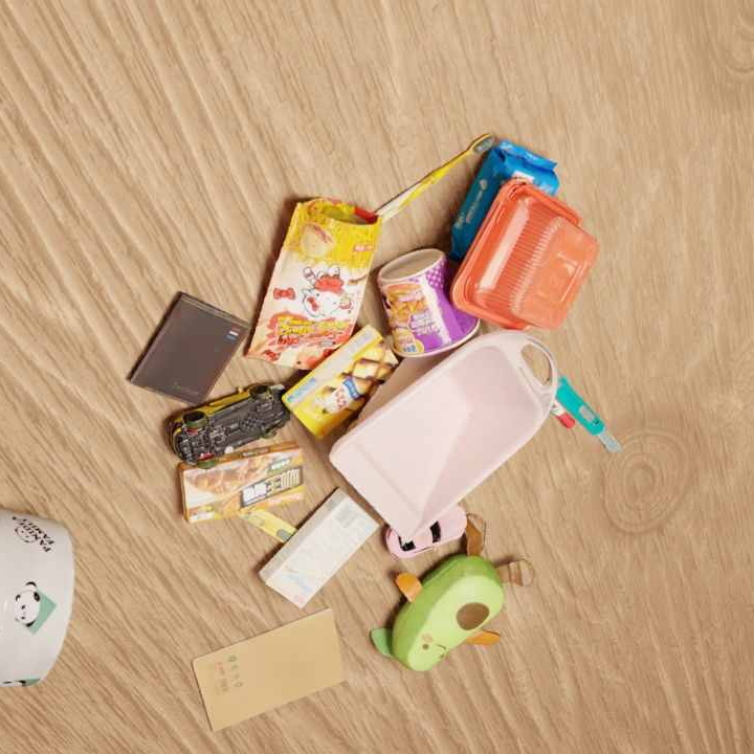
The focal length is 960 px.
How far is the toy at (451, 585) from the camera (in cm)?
139.5
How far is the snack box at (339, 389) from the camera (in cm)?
117.0
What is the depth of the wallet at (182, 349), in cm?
110.1
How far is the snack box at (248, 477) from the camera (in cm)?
119.7
